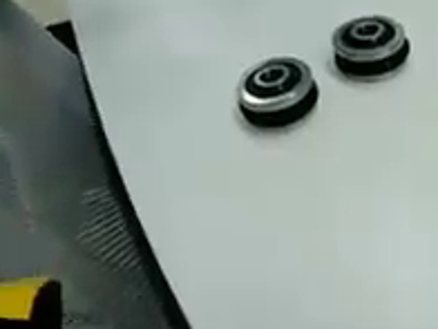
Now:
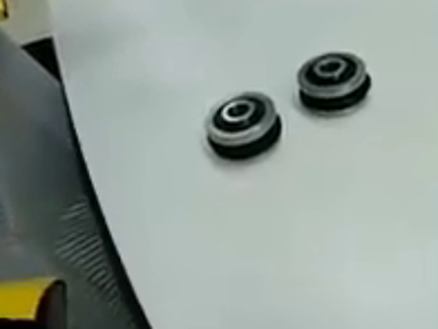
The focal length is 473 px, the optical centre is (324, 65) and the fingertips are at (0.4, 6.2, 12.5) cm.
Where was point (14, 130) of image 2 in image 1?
[34, 113]
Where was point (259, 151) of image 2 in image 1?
[294, 117]
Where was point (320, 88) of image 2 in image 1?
[358, 51]
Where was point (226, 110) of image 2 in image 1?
[259, 76]
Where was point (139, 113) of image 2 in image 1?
[164, 86]
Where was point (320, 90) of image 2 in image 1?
[358, 53]
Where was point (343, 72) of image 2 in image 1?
[380, 35]
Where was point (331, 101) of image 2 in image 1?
[370, 65]
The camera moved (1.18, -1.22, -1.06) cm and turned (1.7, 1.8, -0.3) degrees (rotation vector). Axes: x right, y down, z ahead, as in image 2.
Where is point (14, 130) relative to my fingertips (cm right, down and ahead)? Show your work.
In image 1: (34, 113)
Lens distortion: too large to triangulate
Depth: about 27.6 cm
Right of the camera: about -21.6 cm
Down from the camera: about 4.5 cm
From the fingertips = (right, down, depth) - fingertips = (-21.6, 4.5, 27.6) - (0.4, 6.2, 12.5) = (-22.0, -1.7, 15.1) cm
Between the fingers? no
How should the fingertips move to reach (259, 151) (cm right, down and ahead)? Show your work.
In image 1: (294, 117)
Lens distortion: small
Corrected for the turn = (294, 117) rotated by (-1.7, -1.8, 0.3) degrees = (279, 131)
Shift in x = 279 - 259 = 20 px
Pixels from centre = 279 - 324 = -45 px
Depth = (focal length * move right - pixels from centre * move ahead) / shift = (473 * 1.18 - (-45) * (-1.06)) / 20 = (558.14 - 47.7) / 20 = 510.44 / 20 = 25.5 cm
Right of the camera = (x - centre x) * depth / focal length = (259 - 324) * 25.5 / 473 = -3.5 cm
Down from the camera = (y - centre y) * depth / focal length = (151 - 65) * 25.5 / 473 = 4.6 cm
From the fingertips = (right, down, depth) - fingertips = (-3.5, 4.6, 25.5) - (0.4, 6.2, 12.5) = (-3.9, -1.6, 13.0) cm
Between the fingers? no
